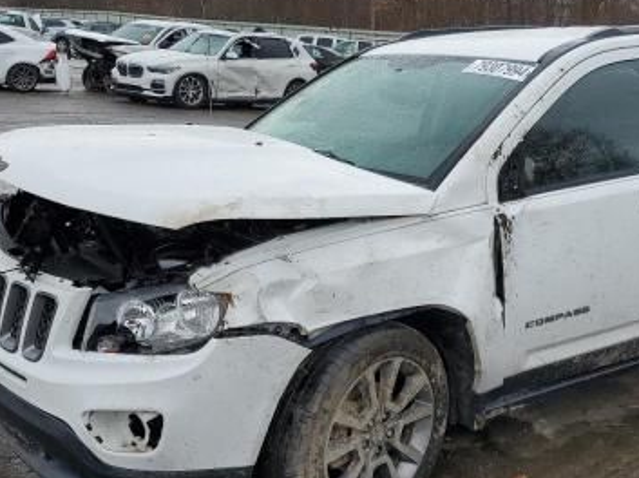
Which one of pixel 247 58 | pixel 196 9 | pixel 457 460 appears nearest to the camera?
pixel 457 460

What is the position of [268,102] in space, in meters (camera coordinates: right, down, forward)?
(-1.16, -3.19, 22.57)

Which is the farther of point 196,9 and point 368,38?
point 196,9

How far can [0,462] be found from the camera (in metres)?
3.98

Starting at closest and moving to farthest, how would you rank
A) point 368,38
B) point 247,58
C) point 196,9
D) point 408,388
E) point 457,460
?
point 408,388 → point 457,460 → point 247,58 → point 368,38 → point 196,9

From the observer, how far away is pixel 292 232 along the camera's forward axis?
10.5 feet

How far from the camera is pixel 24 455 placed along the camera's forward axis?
327 centimetres

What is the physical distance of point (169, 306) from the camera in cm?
303

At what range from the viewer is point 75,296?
313cm

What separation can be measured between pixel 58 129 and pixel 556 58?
2.11 m

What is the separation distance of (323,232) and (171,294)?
0.55 m

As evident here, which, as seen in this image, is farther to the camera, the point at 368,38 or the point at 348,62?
the point at 368,38

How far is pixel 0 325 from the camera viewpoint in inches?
133

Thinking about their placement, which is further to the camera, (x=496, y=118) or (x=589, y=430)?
(x=589, y=430)

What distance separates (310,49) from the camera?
1020 inches

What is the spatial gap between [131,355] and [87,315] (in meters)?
0.23

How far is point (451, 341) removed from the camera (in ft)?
11.6

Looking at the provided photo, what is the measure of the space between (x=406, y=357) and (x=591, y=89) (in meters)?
1.47

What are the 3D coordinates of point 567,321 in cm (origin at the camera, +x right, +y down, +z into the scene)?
(102, 34, 378)

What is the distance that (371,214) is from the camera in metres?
3.26

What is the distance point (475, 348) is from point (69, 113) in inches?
628

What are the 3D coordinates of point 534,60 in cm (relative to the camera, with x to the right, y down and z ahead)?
(90, -74, 391)

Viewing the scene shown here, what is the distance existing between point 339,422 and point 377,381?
8.0 inches
